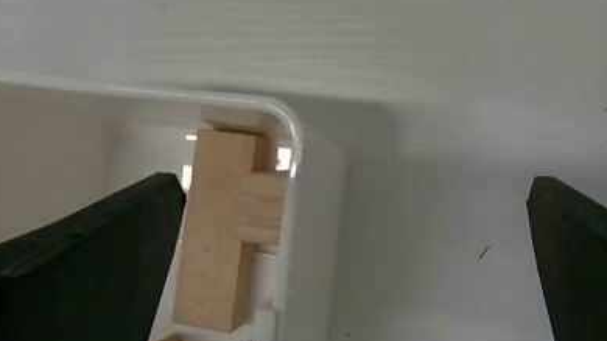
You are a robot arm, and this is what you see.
Input: To move the white plastic tray at (31,147) toward the middle of the image, do I slide it left or right?
Output: right
Input: To push the white plastic tray at (31,147) aside, should the gripper travel along the left or right part of the frame?
Output: left
